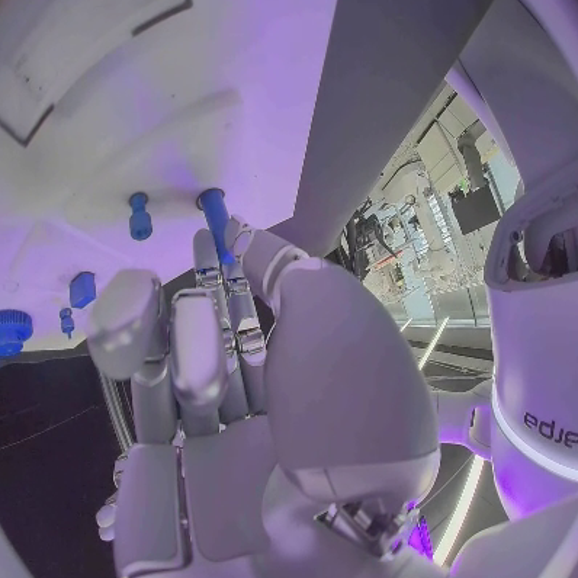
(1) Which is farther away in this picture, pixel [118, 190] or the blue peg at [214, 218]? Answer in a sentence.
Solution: That would be the blue peg at [214, 218].
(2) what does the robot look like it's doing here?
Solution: Handling a blue peg at a white panel, maybe inserting or removing it.
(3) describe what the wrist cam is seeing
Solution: A pale grey robotic hand with jointed fingers is pinching a blue peg-like part at a white surface, with several other blue parts nearby. Another piece of the robot's body with dark lettering is on the right, and a bright room with equipment shows behind it. Much of the scene has a purple tint.
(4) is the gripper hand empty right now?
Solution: No, it's gripping something.
